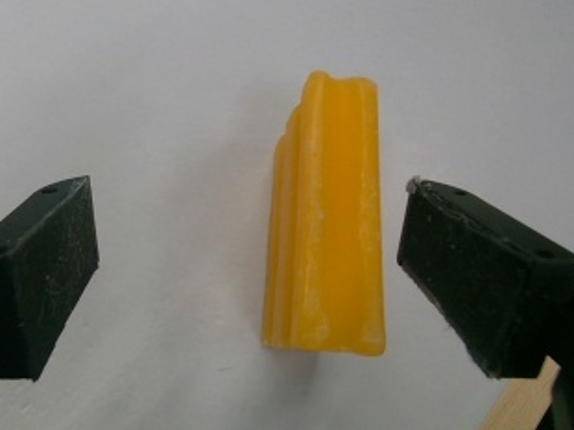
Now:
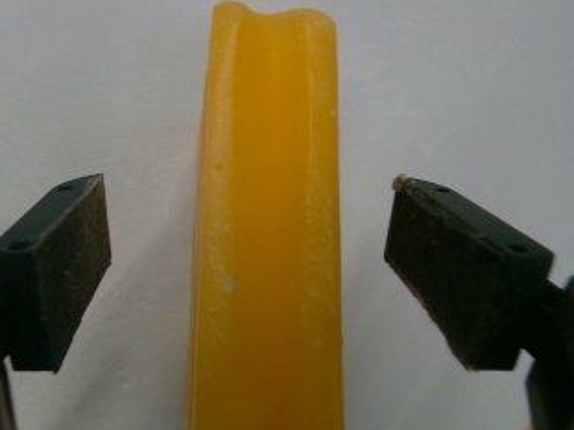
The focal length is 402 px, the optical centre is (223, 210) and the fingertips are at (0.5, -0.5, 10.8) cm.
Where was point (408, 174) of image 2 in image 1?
[423, 177]
